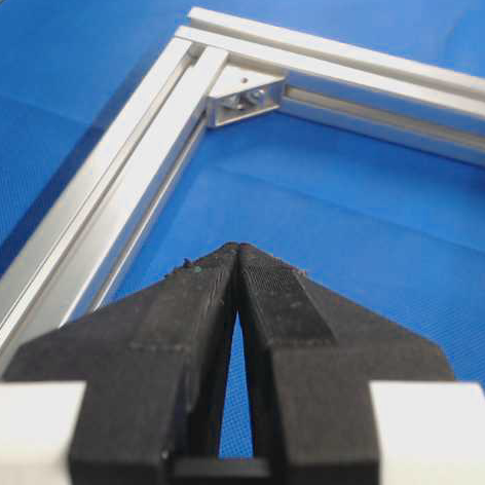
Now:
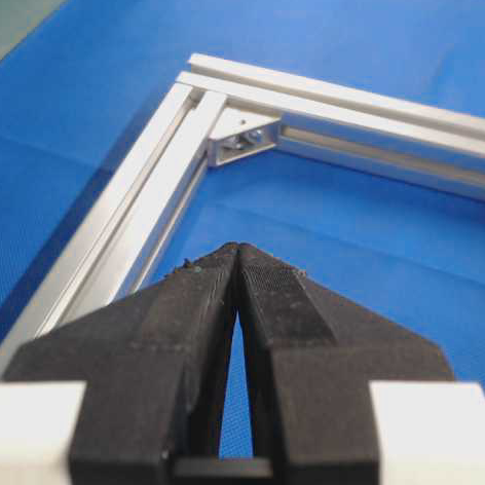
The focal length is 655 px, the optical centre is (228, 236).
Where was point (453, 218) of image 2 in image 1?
[463, 187]
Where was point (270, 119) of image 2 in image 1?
[274, 78]
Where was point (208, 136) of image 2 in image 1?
[207, 94]
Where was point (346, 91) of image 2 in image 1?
[354, 51]
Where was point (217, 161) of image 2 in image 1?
[216, 122]
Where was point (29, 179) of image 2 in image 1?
[17, 135]
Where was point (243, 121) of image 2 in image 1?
[244, 80]
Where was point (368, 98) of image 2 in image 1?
[377, 58]
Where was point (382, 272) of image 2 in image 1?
[388, 242]
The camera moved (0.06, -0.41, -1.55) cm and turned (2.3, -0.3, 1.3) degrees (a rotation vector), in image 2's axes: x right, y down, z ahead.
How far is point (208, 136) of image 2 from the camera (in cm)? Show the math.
Match in image 1: (207, 94)
Lens distortion: small
With the camera's turn undone = (207, 94) rotated by (-2.3, 0.3, -1.3) degrees = (208, 122)
Shift in y = 122 − 136 = -14 px
Pixels from centre = 122 − 236 = -114 px
Depth = (focal length × move down − pixels from centre × move ahead) ÷ shift = (655 × (-0.41) − (-114) × (-1.55)) ÷ (-14) = (-268.55 − 176.7) ÷ (-14) = -445.25 ÷ (-14) = 31.8 cm
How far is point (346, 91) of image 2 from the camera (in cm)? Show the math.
Match in image 1: (354, 51)
Lens distortion: small
With the camera's turn undone = (354, 51) rotated by (-2.3, 0.3, -1.3) degrees = (352, 76)
Shift in y = 76 − 91 = -15 px
Pixels from centre = 76 − 236 = -160 px
Depth = (focal length × move down − pixels from centre × move ahead) ÷ shift = (655 × (-0.41) − (-160) × (-1.55)) ÷ (-15) = (-268.55 − 248) ÷ (-15) = -516.55 ÷ (-15) = 34.4 cm
